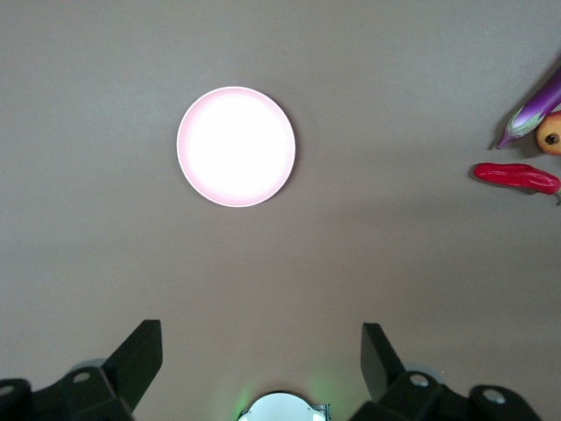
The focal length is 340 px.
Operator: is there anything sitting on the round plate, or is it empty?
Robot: it's empty.
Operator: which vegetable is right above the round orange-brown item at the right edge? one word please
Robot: eggplant
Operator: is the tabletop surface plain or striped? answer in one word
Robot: plain
Operator: Does the pink plate at (237, 146) lie farther from the camera than the surface at (289, 326)? Write 1 for yes and 0 for no.
Robot: 0
